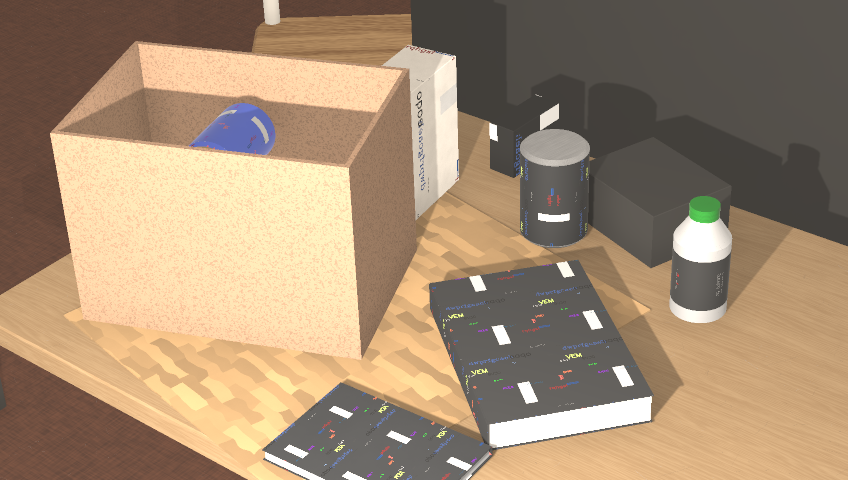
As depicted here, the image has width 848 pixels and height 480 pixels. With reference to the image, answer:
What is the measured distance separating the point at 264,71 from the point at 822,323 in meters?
0.623

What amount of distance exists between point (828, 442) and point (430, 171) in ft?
1.823

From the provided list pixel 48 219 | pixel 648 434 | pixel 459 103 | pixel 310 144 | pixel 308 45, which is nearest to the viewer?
pixel 648 434

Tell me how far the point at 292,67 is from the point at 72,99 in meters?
2.198

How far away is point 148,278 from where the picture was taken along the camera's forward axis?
1.652 m

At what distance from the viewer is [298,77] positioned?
1708 millimetres

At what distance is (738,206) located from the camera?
1996 millimetres

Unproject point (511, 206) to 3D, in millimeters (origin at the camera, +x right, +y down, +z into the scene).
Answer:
(98, -38, 1865)

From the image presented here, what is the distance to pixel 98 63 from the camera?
155.12 inches

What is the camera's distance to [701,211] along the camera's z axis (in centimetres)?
161.4

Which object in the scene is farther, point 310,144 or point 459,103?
point 459,103

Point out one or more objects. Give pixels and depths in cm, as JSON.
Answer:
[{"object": "book", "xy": [538, 355], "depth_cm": 157.8}, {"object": "can", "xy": [554, 188], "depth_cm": 174.2}]

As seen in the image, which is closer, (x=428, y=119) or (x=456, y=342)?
(x=456, y=342)

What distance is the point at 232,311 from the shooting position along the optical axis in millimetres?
1645

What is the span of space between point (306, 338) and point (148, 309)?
16.8 centimetres

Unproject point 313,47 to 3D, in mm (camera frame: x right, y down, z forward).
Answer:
(-196, -342, 2950)

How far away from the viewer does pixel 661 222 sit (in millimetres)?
1728

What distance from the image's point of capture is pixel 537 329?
161.3 cm
